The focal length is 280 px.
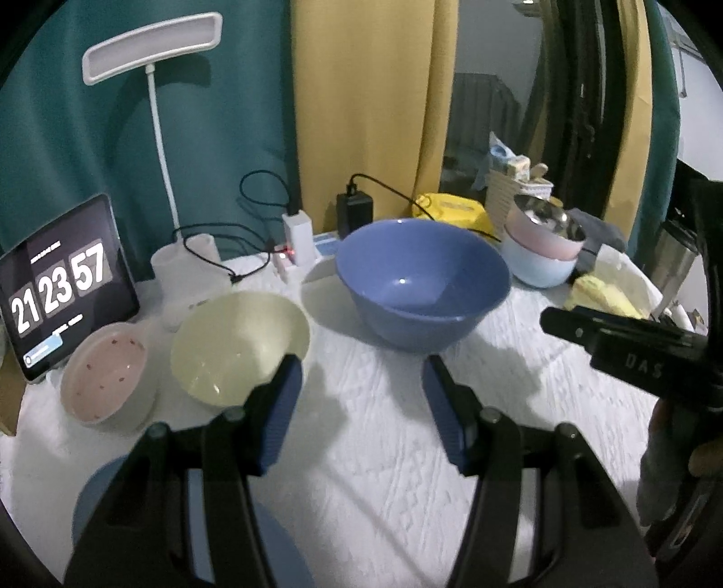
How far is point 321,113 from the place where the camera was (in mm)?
292

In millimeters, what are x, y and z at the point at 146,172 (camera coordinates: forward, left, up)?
(254, 273, 155)

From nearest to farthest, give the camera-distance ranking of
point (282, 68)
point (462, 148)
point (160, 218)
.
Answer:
1. point (282, 68)
2. point (160, 218)
3. point (462, 148)

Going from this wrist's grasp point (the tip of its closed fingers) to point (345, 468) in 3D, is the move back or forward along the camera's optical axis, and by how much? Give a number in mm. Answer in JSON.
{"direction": "forward", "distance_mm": 48}

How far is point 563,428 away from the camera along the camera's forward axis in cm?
6.2

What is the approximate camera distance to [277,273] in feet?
1.216

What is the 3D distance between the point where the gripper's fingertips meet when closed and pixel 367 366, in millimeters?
131

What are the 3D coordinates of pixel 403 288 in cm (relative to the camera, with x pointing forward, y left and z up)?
(32.1, -5.1, 0.5)

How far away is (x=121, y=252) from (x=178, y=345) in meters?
0.196

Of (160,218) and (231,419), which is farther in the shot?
(160,218)

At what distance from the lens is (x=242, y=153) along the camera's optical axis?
0.317m

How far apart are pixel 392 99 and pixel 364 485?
42.0cm

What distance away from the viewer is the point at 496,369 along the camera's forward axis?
0.802 feet

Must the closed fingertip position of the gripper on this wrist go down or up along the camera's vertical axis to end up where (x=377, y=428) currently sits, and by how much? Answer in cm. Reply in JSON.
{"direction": "down", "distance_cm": 7.5}

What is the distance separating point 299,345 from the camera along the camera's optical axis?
0.218 metres

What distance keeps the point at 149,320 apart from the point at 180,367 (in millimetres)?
180

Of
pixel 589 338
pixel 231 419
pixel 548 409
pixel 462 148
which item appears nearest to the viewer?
pixel 231 419

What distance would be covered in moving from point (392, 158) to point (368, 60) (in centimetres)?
15.0

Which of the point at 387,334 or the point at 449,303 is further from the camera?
the point at 449,303

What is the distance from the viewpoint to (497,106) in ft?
2.780

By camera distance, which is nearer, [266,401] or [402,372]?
[266,401]

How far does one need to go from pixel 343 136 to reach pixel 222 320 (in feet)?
0.878

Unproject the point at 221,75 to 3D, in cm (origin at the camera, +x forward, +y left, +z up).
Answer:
(22.6, 16.6, 26.2)

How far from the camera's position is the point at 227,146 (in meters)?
0.296

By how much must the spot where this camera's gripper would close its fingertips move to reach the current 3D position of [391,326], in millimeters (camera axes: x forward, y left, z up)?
(88, -26, 8)

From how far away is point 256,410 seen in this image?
78mm

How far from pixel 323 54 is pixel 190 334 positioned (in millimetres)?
334
